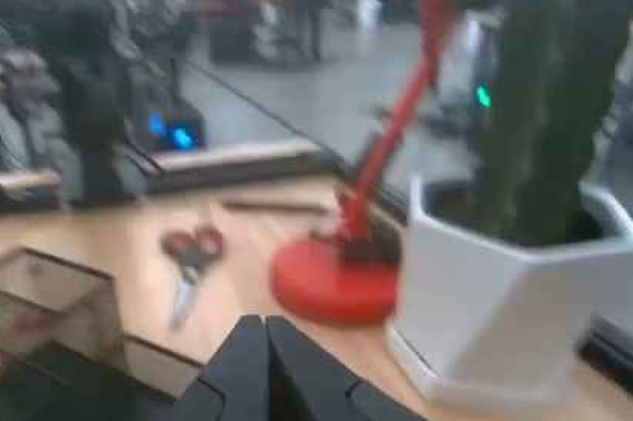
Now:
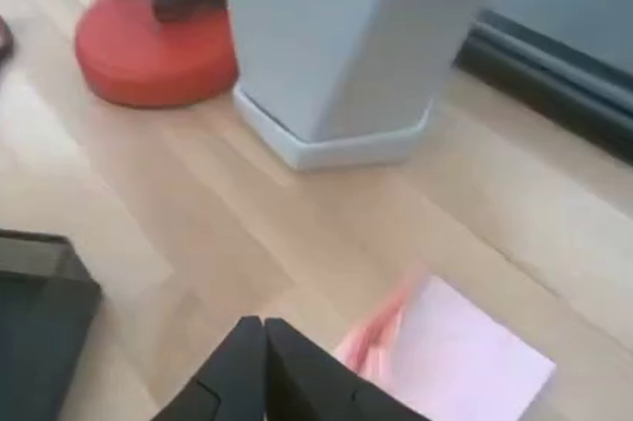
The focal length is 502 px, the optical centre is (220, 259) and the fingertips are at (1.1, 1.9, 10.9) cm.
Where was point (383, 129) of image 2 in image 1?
[508, 385]
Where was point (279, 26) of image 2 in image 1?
[439, 288]
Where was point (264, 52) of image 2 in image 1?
[422, 303]
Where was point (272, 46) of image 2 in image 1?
[430, 300]
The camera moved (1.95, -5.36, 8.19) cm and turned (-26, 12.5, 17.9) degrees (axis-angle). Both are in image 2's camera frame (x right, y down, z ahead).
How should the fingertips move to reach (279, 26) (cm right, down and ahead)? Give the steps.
In image 1: (439, 288)
Lens distortion: small
With the camera's turn undone = (439, 288) rotated by (26, -12.5, -17.9) degrees = (296, 1)
Disparity in y = 1 - 26 = -25 px
Pixels from centre = 1 - 259 = -258 px
Depth = (focal length × move down - pixels from centre × move ahead) / disparity = (502 × (-5.36) - (-258) × 8.19) / (-25) = (-2690.72 - (-2113.02)) / (-25) = -577.7 / (-25) = 23.1 cm
Right of the camera ≈ 2.8 cm
Down from the camera ≈ -10.9 cm
From the fingertips = (right, down, depth) - fingertips = (2.8, -10.9, 23.1) - (1.1, 1.9, 10.9) = (1.7, -12.8, 12.2) cm
Between the fingers? no
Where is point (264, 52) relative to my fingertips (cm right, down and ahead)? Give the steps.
In image 1: (422, 303)
Lens distortion: small
With the camera's turn undone = (422, 303) rotated by (26, -12.5, -17.9) degrees = (283, 23)
Disparity in y = 23 - 52 = -29 px
Pixels from centre = 23 - 259 = -236 px
Depth = (focal length × move down - pixels from centre × move ahead) / disparity = (502 × (-5.36) - (-236) × 8.19) / (-29) = (-2690.72 - (-1932.84)) / (-29) = -757.88 / (-29) = 26.1 cm
Right of the camera = (x - centre x) × depth / focal length = (264 - 220) × 26.1 / 502 = 2.3 cm
Down from the camera = (y - centre y) × depth / focal length = (52 - 259) × 26.1 / 502 = -10.8 cm
From the fingertips = (right, down, depth) - fingertips = (2.3, -10.8, 26.1) - (1.1, 1.9, 10.9) = (1.2, -12.7, 15.2) cm
Between the fingers? no
